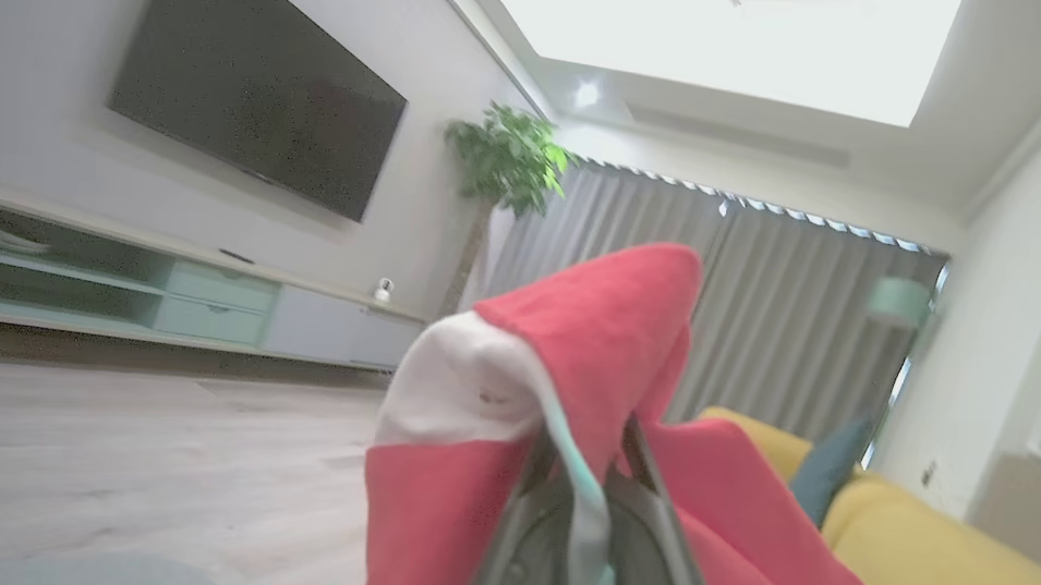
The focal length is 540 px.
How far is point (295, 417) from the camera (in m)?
2.200
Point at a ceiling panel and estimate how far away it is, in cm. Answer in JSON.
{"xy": [736, 9], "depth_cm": 230.6}
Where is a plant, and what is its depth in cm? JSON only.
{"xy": [507, 161], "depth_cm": 346.7}
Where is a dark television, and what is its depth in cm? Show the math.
Location: (257, 118)
Edges: (141, 14), (396, 132)
Apparent size = √((396 − 141)² + (132 − 14)²) = 281 px
True size ≈ 117.1 cm
Distance from the camera = focal length × true size ÷ apparent size = 540 × 117.1 ÷ 281 = 225.0 cm
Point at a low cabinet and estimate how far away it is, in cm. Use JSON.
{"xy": [105, 292], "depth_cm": 187.1}
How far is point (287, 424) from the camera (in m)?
2.089
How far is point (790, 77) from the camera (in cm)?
258.3
